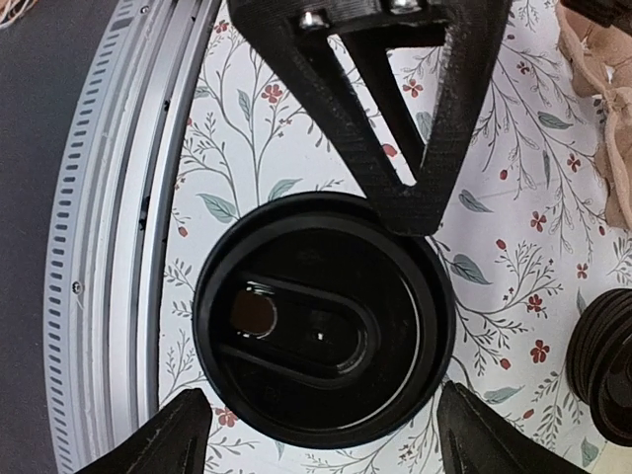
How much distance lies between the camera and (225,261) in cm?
11.0

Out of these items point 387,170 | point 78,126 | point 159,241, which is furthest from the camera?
point 78,126

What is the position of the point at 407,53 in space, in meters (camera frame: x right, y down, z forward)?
(0.069, -0.140, 0.228)

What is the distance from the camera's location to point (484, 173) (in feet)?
0.70

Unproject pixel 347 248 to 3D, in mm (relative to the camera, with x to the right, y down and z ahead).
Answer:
(10, 4, 110)

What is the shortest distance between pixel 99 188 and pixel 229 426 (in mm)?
216

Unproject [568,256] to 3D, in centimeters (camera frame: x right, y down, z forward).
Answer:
(18.3, 1.5, 19.8)

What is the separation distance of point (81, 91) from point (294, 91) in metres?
0.31

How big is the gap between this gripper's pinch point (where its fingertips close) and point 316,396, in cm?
1.7

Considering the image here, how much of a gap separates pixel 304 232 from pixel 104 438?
0.28 metres

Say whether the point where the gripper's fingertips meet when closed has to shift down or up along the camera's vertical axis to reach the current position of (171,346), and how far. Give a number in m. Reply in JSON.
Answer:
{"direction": "down", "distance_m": 0.029}

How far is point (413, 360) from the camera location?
0.10 m

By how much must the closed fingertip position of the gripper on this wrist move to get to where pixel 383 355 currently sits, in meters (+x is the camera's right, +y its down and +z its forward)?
(0.021, -0.012, 0.013)

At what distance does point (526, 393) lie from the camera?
0.19 m

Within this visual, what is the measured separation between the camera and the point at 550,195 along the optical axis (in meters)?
0.20

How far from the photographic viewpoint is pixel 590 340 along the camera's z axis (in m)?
0.15

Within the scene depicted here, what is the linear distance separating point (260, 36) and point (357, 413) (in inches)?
4.64

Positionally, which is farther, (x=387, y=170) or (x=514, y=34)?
(x=514, y=34)

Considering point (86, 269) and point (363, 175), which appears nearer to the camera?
point (363, 175)

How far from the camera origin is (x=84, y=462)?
216 millimetres

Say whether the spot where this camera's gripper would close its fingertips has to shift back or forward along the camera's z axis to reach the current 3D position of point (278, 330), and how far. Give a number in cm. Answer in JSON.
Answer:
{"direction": "forward", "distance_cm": 2.0}

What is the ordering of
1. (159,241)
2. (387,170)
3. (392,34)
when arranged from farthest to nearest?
(159,241) → (392,34) → (387,170)

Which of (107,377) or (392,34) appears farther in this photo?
(107,377)

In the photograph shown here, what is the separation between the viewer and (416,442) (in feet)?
0.64

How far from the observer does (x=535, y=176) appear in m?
0.21

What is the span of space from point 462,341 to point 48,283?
0.34 m

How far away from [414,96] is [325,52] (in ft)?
0.55
